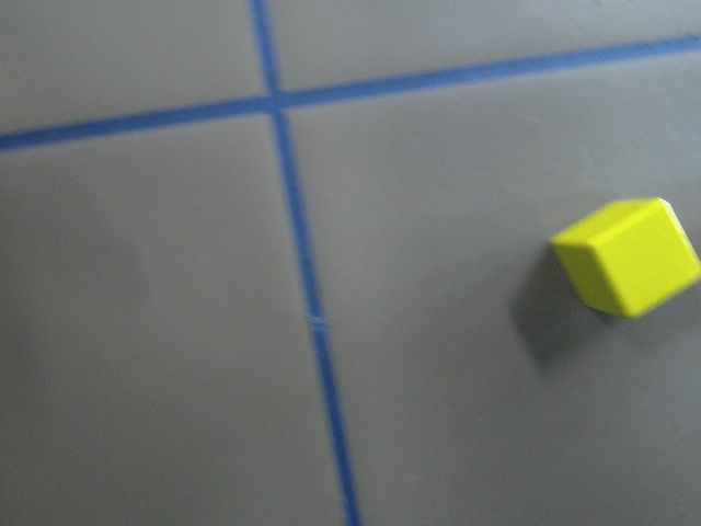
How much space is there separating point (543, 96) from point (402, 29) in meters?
0.10

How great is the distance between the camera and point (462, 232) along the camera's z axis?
339mm

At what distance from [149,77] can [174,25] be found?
0.04 metres

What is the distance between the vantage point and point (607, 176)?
33.6cm

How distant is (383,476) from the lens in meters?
0.35

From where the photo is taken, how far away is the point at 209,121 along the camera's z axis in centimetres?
33.9

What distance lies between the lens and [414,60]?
1.099ft

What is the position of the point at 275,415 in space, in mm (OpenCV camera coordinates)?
(-51, 102, 347)

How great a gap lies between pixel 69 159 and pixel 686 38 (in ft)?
1.36

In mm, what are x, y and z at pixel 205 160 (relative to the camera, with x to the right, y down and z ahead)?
(-97, -71, 341)

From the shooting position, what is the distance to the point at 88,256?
345 mm

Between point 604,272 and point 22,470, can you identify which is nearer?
point 604,272

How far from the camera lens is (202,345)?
1.135ft

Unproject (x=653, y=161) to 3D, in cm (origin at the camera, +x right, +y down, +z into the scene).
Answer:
(19.9, -6.9, 33.4)

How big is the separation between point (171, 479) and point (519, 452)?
0.783 ft

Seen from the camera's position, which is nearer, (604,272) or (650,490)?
(604,272)

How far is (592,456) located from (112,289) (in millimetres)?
343

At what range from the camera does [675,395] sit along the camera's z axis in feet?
1.12

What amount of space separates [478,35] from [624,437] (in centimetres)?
28.5

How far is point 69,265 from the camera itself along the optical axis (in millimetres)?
345
